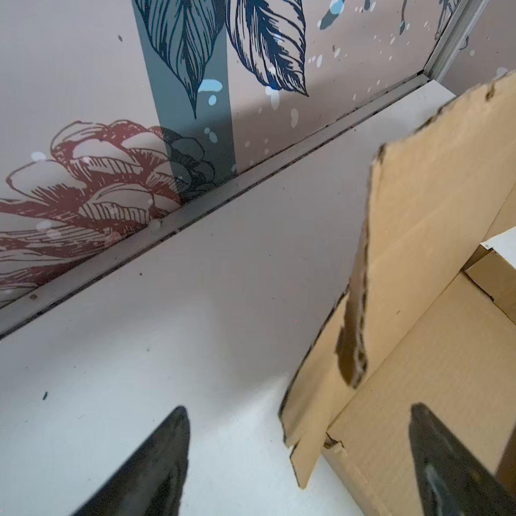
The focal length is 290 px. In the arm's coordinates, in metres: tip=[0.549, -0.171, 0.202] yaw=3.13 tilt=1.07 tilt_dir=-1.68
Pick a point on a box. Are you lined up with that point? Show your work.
Box: at (442, 332)
Going straight down, the gripper lands at: (255, 446)
Error right in the picture ~ 0.207 m
Error up in the picture ~ 0.105 m
Picture right, in the arm's axes = (cos(yaw), sin(yaw)) = (cos(3.13), sin(3.13)) = (-1.000, 0.012)
Picture up, in the arm's axes = (-sin(yaw), cos(yaw)) = (-0.012, -1.000)
Move = error right * picture right + error up * picture up = 0.207 * (-1.000, 0.012) + 0.105 * (-0.012, -1.000) = (-0.208, -0.103) m
Target = tip + move = (0.549, -0.171) + (-0.208, -0.103) = (0.341, -0.274) m
Distance to move = sqrt((-0.208)**2 + (-0.103)**2) = 0.232 m
Lined up (within 0.02 m)? 0.232 >= 0.02, so no
